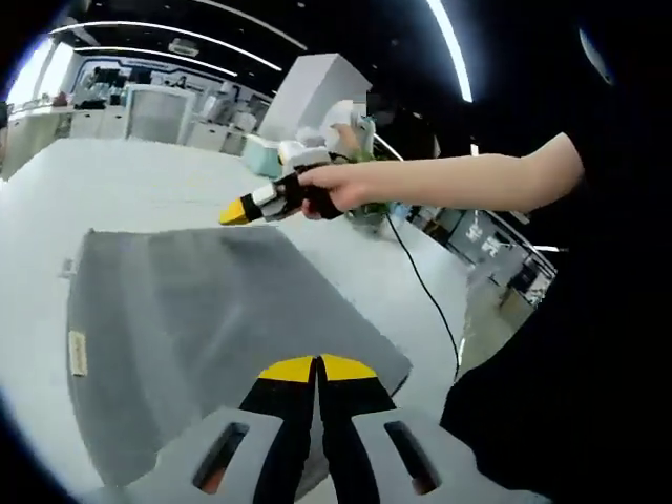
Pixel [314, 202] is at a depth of 32 centimetres.
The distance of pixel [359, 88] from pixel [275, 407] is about 419 centimetres.
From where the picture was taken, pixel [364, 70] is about 277 centimetres away.
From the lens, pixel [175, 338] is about 16 centimetres away.
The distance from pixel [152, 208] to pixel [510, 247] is 732 centimetres.
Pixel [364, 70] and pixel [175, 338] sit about 421 centimetres from each other.
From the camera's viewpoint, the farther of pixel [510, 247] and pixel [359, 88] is pixel [510, 247].
